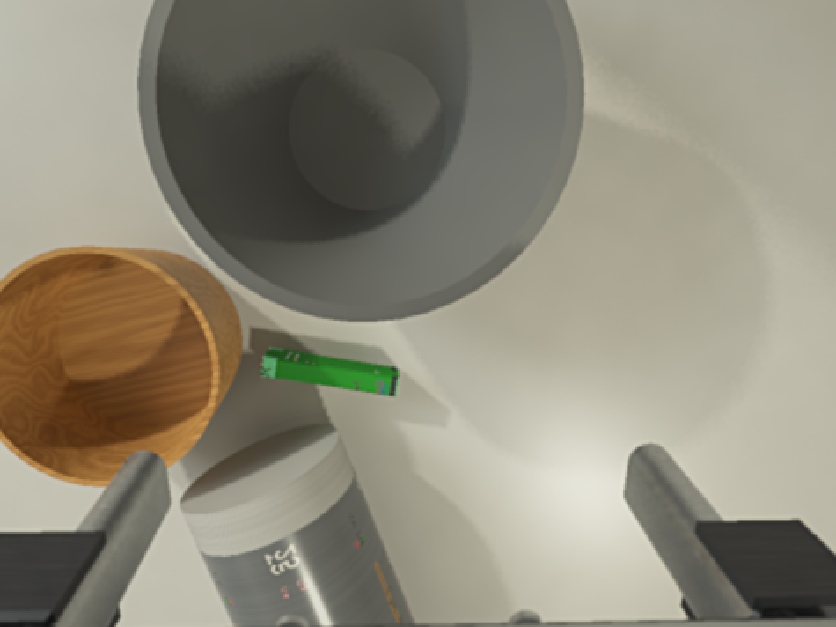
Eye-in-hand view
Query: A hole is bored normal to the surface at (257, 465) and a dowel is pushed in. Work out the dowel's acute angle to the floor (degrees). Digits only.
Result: 0
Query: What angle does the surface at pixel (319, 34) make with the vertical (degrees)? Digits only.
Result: 29
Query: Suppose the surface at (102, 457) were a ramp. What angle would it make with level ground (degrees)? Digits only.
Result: 86
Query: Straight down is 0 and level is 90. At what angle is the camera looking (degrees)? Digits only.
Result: 10
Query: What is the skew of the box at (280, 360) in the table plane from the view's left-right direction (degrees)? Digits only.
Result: 10
